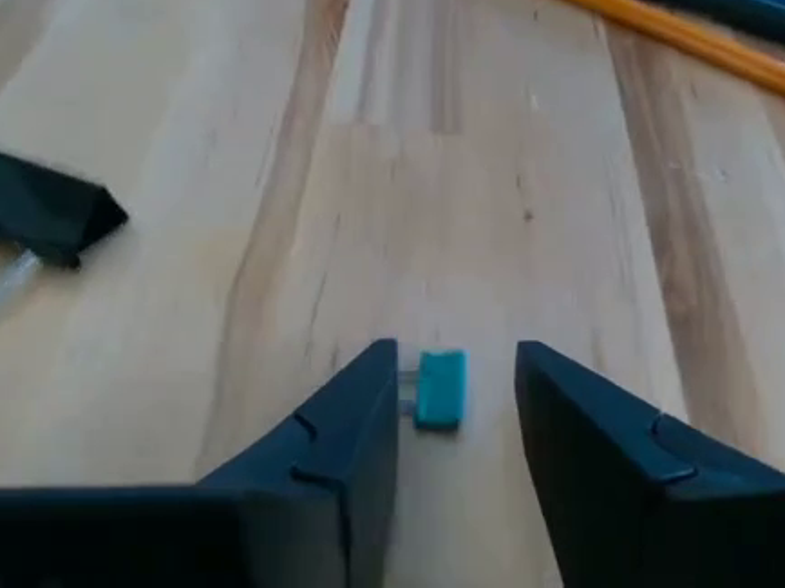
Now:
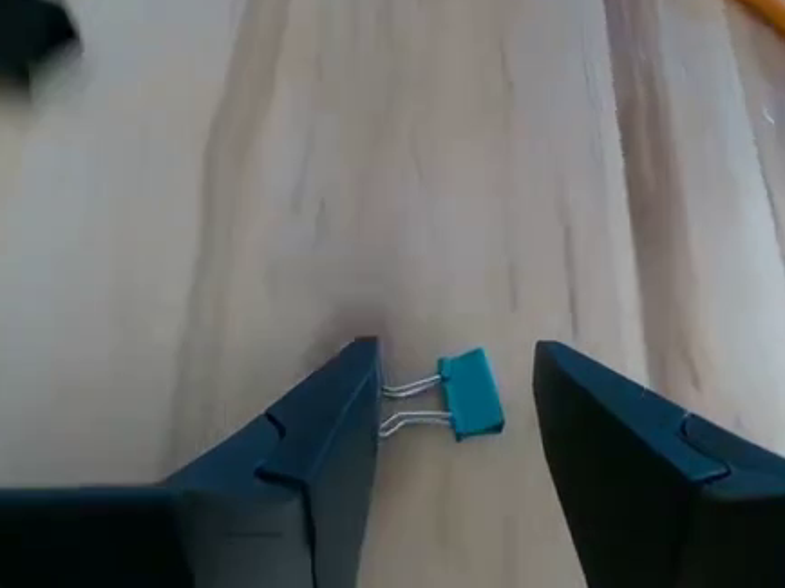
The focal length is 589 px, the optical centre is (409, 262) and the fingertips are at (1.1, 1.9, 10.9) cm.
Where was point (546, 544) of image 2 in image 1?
out of view
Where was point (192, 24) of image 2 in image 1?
[221, 198]
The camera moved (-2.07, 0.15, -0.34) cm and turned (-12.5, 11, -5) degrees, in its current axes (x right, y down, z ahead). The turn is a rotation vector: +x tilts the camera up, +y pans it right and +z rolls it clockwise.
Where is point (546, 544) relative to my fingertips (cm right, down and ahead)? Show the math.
In image 1: out of view, so can't triangulate
Depth by eye: about 10.3 cm
Right of the camera = (x - centre x) * depth / focal length = (546 - 409) * 10.3 / 589 = 2.4 cm
Down from the camera = (y - centre y) * depth / focal length = (544 - 262) * 10.3 / 589 = 4.9 cm
From the fingertips = (right, down, depth) - fingertips = (2.4, 4.9, 10.3) - (1.1, 1.9, 10.9) = (1.3, 3.0, -0.6) cm
Between the fingers? no
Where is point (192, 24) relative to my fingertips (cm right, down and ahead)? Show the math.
In image 1: (221, 198)
Lens distortion: small
With the camera's turn undone = (221, 198) rotated by (12.5, -11, 5) degrees = (85, 26)
Disparity in x = 85 - 192 = -107 px
Pixels from centre = 85 - 409 = -324 px
Depth = (focal length * move right - pixels from centre * move ahead) / disparity = (589 * (-2.07) - (-324) * (-0.34)) / (-107) = (-1219.23 - 110.16) / (-107) = -1329.39 / (-107) = 12.4 cm
Right of the camera = (x - centre x) * depth / focal length = (192 - 409) * 12.4 / 589 = -4.6 cm
Down from the camera = (y - centre y) * depth / focal length = (24 - 262) * 12.4 / 589 = -5.0 cm
From the fingertips = (right, down, depth) - fingertips = (-4.6, -5.0, 12.4) - (1.1, 1.9, 10.9) = (-5.7, -6.9, 1.5) cm
Between the fingers? no
